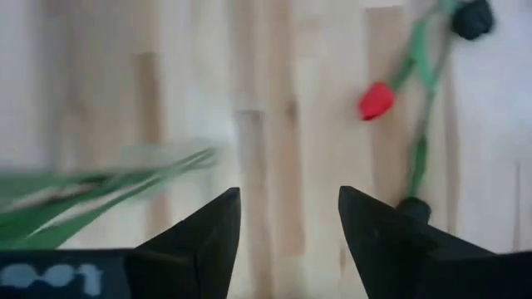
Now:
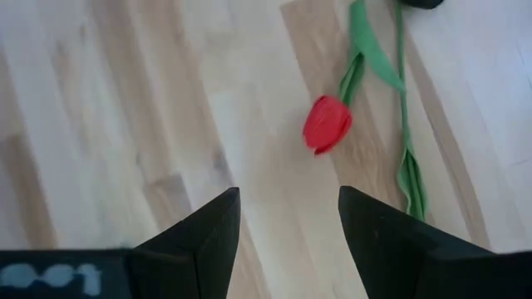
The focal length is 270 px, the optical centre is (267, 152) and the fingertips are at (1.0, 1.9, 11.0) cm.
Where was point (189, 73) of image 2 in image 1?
[286, 39]
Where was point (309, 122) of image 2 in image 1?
[365, 97]
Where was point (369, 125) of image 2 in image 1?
[401, 111]
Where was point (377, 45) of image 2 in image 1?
[425, 57]
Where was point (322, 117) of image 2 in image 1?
[375, 96]
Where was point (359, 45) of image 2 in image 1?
[413, 54]
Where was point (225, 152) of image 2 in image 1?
[299, 103]
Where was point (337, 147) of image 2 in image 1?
[376, 120]
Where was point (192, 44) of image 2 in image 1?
[294, 19]
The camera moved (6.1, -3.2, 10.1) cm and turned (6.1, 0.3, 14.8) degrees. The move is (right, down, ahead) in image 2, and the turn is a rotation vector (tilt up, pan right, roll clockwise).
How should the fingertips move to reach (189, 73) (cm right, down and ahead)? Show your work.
Same point in image 1: (286, 39)
Lens distortion: small
Without the rotation = (286, 39) rotated by (-6.1, -0.3, -14.8) degrees = (259, 70)
Parallax in x = 259 - 189 = 70 px
Pixels from centre = 259 - 267 = -8 px
Depth = (focal length · move right - pixels from centre · move ahead) / parallax = (270 · 6.1 - (-8) · 10.1) / 70 = (1647 - (-80.8)) / 70 = 1727.8 / 70 = 24.7 cm
Right of the camera = (x - centre x) · depth / focal length = (189 - 267) · 24.7 / 270 = -7.1 cm
Down from the camera = (y - centre y) · depth / focal length = (73 - 152) · 24.7 / 270 = -7.2 cm
Offset = (right, down, depth) - fingertips = (-7.1, -7.2, 24.7) - (1.0, 1.9, 11.0) = (-8.1, -9.1, 13.7) cm
If I closed now, would that point be between the fingertips? no
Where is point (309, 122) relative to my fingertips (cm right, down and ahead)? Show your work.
Same point in image 1: (365, 97)
Lens distortion: small
Without the rotation = (365, 97) rotated by (-6.1, -0.3, -14.8) degrees = (348, 104)
Parallax in x = 348 - 309 = 39 px
Pixels from centre = 348 - 267 = 81 px
Depth = (focal length · move right - pixels from centre · move ahead) / parallax = (270 · 6.1 - 81 · 10.1) / 39 = (1647 - 818.1) / 39 = 828.9 / 39 = 21.3 cm
Right of the camera = (x - centre x) · depth / focal length = (309 - 267) · 21.3 / 270 = 3.3 cm
Down from the camera = (y - centre y) · depth / focal length = (122 - 152) · 21.3 / 270 = -2.4 cm
Offset = (right, down, depth) - fingertips = (3.3, -2.4, 21.3) - (1.0, 1.9, 11.0) = (2.3, -4.3, 10.3) cm
If I closed now, would that point be between the fingertips? no
